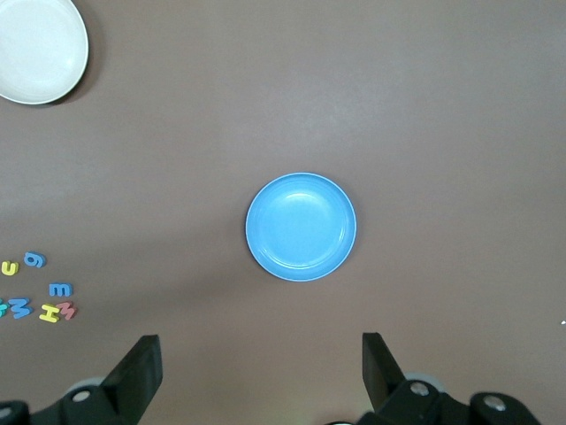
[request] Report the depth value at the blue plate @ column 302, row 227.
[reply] I'd say 63.1 cm.
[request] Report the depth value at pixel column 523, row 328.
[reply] I'd say 68.1 cm.
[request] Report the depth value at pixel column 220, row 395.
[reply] I'd say 68.3 cm.
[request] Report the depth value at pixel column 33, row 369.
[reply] I'd say 66.1 cm.
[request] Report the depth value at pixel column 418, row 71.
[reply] I'd say 60.0 cm.
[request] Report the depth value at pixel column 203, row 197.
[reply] I'd say 62.1 cm.
